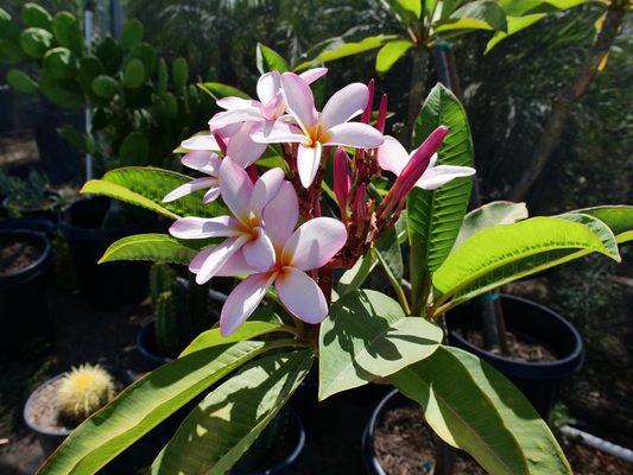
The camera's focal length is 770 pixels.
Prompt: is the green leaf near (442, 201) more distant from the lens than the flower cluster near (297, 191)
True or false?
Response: True.

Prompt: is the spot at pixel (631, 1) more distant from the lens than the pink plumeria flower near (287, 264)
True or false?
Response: True.

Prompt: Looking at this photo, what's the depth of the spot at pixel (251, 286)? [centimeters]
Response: 45.7 centimeters.

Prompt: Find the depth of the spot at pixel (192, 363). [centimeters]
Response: 55.7 centimeters.

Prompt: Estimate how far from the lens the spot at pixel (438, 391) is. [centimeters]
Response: 51.9 centimeters.

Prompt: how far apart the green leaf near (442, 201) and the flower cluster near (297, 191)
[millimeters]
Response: 135 millimeters.

